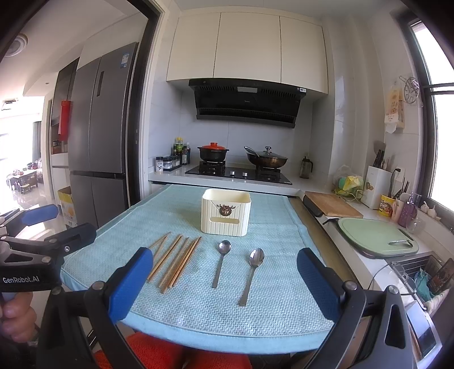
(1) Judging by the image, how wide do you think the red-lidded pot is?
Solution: 8.1 inches
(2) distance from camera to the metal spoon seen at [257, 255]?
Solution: 18.1 inches
